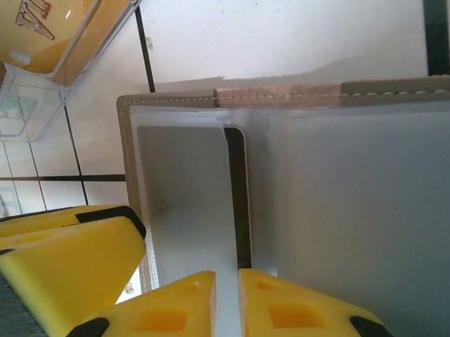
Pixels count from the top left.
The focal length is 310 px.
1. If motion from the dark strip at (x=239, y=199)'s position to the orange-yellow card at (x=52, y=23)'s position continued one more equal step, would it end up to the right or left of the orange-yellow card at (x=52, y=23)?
left
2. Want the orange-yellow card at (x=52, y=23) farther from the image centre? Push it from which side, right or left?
right
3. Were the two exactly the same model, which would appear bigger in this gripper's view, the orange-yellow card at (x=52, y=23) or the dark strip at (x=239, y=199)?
the dark strip
